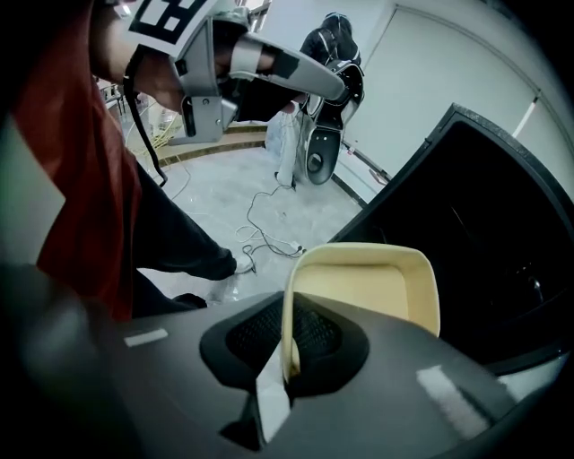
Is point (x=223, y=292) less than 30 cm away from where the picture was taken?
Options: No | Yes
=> No
